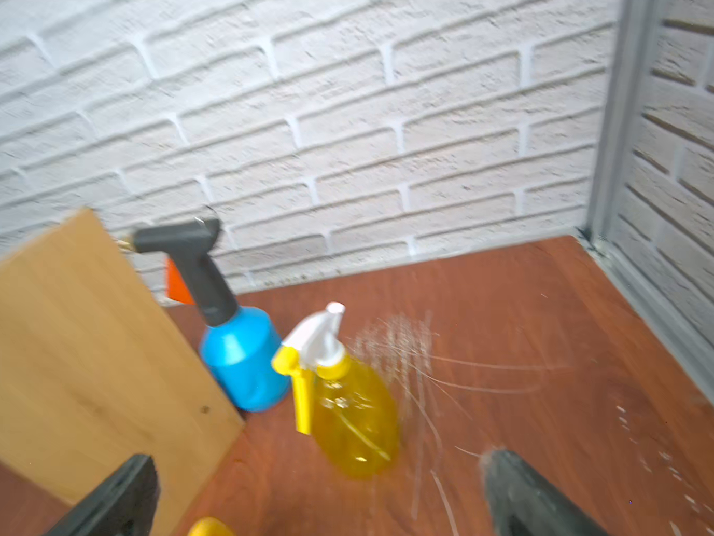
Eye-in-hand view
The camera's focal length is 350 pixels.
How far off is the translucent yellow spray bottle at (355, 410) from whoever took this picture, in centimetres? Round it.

The depth is 32 cm.

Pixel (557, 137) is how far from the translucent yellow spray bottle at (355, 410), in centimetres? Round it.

It's about 46 cm.

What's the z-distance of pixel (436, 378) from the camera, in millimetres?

Around 429 mm.

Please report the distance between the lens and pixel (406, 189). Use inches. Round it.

I'd estimate 22 in.

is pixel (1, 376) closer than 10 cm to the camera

Nope.

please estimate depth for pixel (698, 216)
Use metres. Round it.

Roughly 0.37 m.

